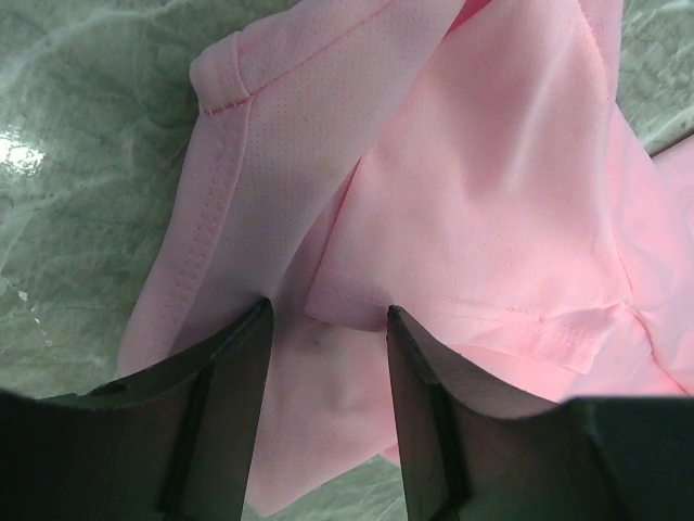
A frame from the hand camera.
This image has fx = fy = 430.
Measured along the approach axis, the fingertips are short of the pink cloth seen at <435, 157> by 42 millimeters.
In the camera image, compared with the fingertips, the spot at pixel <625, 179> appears higher.
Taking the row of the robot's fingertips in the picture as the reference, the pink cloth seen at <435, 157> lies above it.
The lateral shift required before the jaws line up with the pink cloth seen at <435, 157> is 37 millimeters right.
